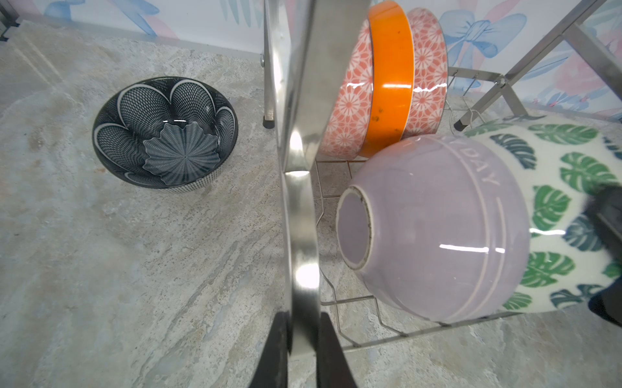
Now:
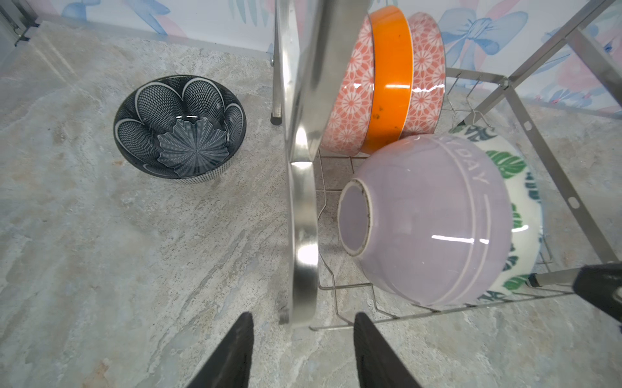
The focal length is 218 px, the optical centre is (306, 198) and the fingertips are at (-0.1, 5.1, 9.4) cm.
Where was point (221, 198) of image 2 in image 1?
[212, 207]
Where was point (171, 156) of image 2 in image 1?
[157, 163]
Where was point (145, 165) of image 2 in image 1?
[127, 174]
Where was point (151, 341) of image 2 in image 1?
[133, 367]
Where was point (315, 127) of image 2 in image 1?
[311, 130]
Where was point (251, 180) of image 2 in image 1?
[244, 188]
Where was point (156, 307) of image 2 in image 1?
[139, 328]
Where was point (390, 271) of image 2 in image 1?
[396, 284]
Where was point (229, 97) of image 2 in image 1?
[220, 100]
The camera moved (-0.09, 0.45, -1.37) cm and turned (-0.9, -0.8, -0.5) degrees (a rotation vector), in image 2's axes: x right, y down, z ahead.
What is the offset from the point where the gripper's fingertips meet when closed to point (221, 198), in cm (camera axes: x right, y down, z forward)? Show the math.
In image 1: (212, 207)
Lens distortion: small
Corrected for the turn = (212, 207) rotated by (0.9, 0.8, 0.5) degrees = (216, 203)
Shift in x = 216 - 221 = -5 px, too small to triangulate
Depth by eye ~ 24.6 cm
Right of the camera = (x - centre x) * depth / focal length = (221 - 306) * 24.6 / 218 = -9.6 cm
Down from the camera = (y - centre y) * depth / focal length = (198 - 198) * 24.6 / 218 = 0.0 cm
From the fingertips = (right, down, depth) - fingertips = (-9.6, 0.0, 24.6) - (-0.1, 5.1, 9.4) = (-9.5, -5.1, 15.2) cm
Would the fingertips close on that exact spot? no
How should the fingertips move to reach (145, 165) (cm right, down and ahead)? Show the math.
In image 1: (127, 174)
Lens distortion: small
Corrected for the turn = (127, 174) rotated by (0.9, 0.8, 0.5) degrees = (132, 169)
Shift in x = 132 - 145 = -13 px
Pixels from centre = 132 - 306 = -174 px
Depth = (focal length * move right - pixels from centre * move ahead) / shift = (218 * (-0.09) - (-174) * (-1.37)) / (-13) = (-19.62 - 238.38) / (-13) = -258 / (-13) = 19.8 cm
Right of the camera ~ -14.6 cm
Down from the camera ~ -2.8 cm
From the fingertips = (right, down, depth) - fingertips = (-14.6, -2.8, 19.8) - (-0.1, 5.1, 9.4) = (-14.5, -7.9, 10.4) cm
Would the fingertips close on that exact spot? no
